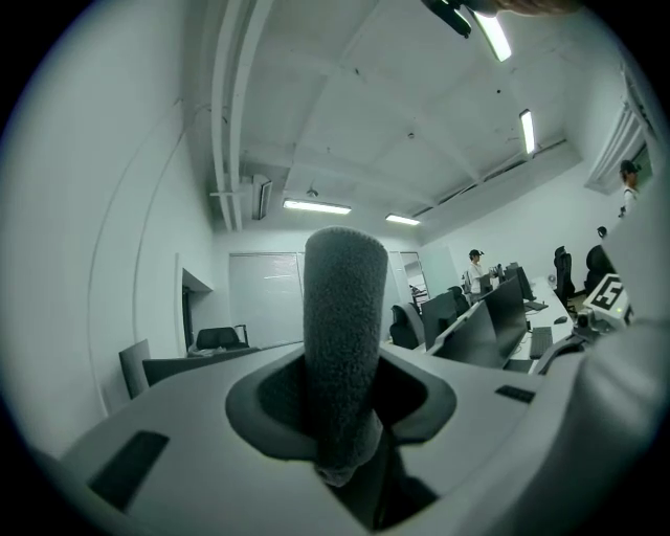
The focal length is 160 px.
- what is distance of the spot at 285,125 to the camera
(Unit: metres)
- Around 1.66 metres
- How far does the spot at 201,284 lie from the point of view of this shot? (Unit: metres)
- Around 1.60 metres
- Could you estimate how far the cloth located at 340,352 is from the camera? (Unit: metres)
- Around 0.06 metres
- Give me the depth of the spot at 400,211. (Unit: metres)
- Around 4.64 metres
